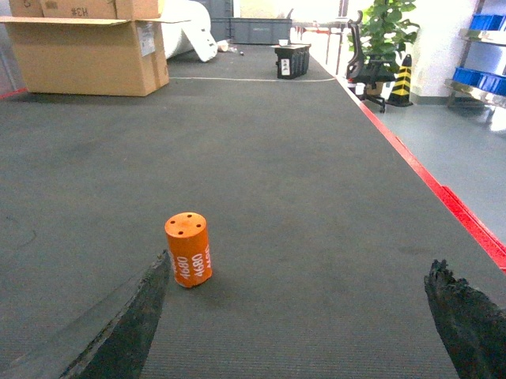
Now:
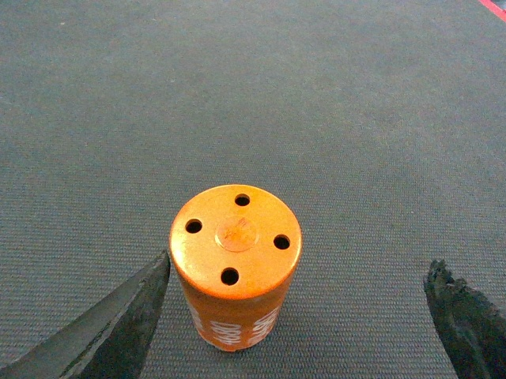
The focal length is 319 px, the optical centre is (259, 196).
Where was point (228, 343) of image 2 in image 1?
[186, 278]
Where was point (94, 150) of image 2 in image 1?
[138, 216]
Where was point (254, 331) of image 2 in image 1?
[194, 267]
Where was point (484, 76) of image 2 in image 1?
[361, 176]
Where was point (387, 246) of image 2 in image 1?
[270, 253]
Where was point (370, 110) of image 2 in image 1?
[284, 196]
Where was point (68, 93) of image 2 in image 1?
[126, 192]
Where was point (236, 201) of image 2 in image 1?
[187, 216]
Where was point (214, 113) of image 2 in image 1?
[199, 199]
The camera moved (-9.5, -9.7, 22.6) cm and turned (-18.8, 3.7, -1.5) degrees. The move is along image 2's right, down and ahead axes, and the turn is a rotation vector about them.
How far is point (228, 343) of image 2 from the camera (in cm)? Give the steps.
In image 1: (186, 278)
Lens distortion: small
Without the rotation = (186, 278) rotated by (18.8, -3.7, 1.5) degrees = (165, 170)
Parallax in y = 170 − 343 = -173 px
Pixels from centre = 170 − 196 = -26 px
Depth = (focal length × move down − pixels from centre × move ahead) ÷ parallax = (319 × (-9.7) − (-26) × 22.6) ÷ (-173) = (-3094.3 − (-587.6)) ÷ (-173) = -2506.7 ÷ (-173) = 14.5 cm
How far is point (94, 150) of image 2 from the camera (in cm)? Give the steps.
In image 1: (138, 216)
Lens distortion: small
Without the rotation = (138, 216) rotated by (18.8, -3.7, 1.5) degrees = (110, 105)
Parallax in y = 105 − 150 = -45 px
Pixels from centre = 105 − 196 = -91 px
Depth = (focal length × move down − pixels from centre × move ahead) ÷ parallax = (319 × (-9.7) − (-91) × 22.6) ÷ (-45) = (-3094.3 − (-2056.6)) ÷ (-45) = -1037.7 ÷ (-45) = 23.1 cm
